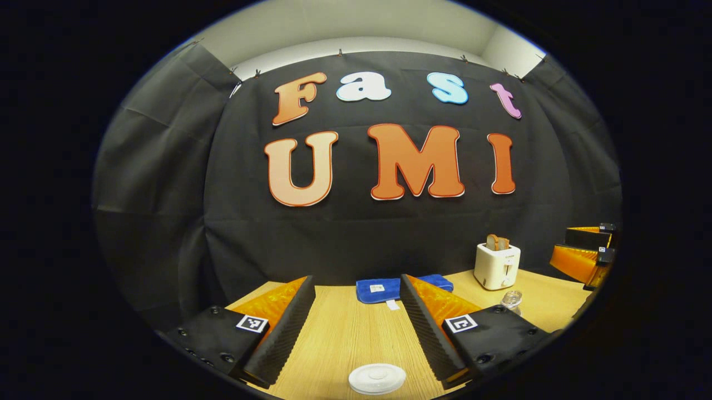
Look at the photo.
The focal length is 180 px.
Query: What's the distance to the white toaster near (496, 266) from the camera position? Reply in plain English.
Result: The white toaster near (496, 266) sits about 38.0 cm away.
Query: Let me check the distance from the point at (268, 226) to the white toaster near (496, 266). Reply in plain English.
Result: I get 80.9 cm.
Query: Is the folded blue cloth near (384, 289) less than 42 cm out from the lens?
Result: no
